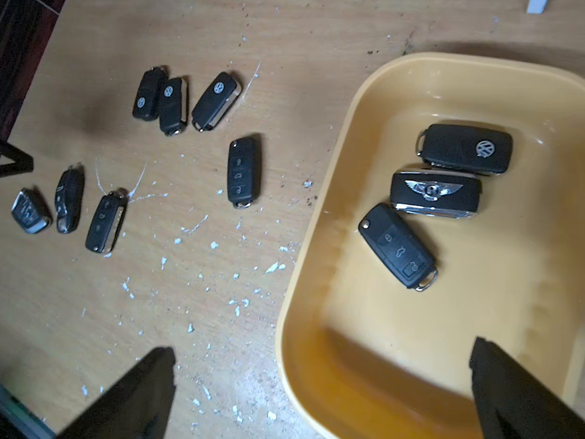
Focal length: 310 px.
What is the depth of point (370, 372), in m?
0.248
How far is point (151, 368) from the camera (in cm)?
8.9
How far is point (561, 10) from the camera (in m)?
0.262
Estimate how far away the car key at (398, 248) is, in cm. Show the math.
Actual size ≈ 3.2 cm
Edge pixels: (382, 262), (415, 235)
Size in pixels = √((415 - 382)² + (262 - 235)²) = 43 px
Distance = focal length · actual size / size in pixels = 310 · 3.2 / 43 = 23.1 cm
